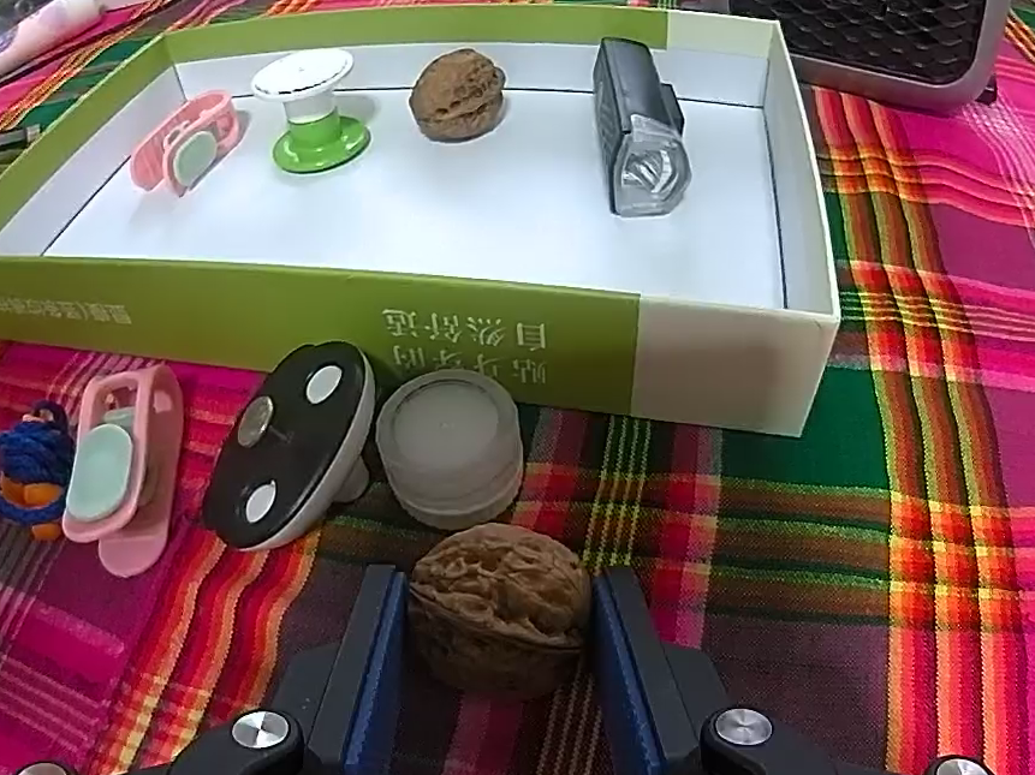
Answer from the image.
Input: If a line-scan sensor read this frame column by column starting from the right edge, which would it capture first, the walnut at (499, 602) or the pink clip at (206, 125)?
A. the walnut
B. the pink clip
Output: A. the walnut
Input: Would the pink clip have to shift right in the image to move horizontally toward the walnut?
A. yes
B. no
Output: A. yes
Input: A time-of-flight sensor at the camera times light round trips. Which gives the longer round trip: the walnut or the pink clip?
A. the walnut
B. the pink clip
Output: B. the pink clip
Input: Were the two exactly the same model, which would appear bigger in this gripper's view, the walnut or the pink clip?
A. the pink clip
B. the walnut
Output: B. the walnut
